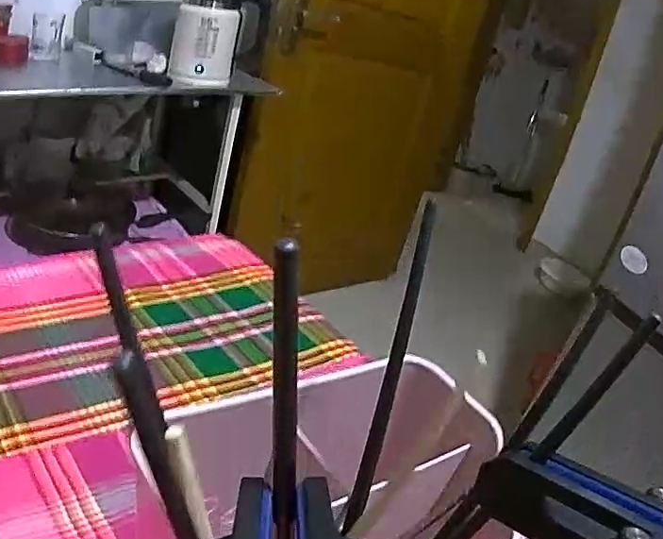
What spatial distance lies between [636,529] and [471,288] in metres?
2.415

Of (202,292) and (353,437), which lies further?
(202,292)

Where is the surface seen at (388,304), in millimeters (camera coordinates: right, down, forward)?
(208, 127, 2126)

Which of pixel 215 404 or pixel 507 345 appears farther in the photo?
pixel 507 345

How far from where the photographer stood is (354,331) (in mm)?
1898

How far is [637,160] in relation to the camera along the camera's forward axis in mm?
2560

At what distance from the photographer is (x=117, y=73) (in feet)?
4.016

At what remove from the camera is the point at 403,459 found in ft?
0.923

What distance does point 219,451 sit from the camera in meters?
0.221

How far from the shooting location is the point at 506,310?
7.826 feet

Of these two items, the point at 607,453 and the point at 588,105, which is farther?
the point at 588,105

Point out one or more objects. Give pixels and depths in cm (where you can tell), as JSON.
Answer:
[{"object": "black chopstick", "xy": [288, 365]}, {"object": "wooden door", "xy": [389, 7], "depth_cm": 157.7}]

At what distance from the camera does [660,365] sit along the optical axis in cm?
97.8

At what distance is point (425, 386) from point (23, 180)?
4.503 ft

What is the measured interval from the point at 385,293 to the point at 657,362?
1.295 m

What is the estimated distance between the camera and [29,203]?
130.0 centimetres

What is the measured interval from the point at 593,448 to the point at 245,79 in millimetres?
1158

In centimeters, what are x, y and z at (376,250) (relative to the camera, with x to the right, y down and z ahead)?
(16.9, -7.1, 216.6)
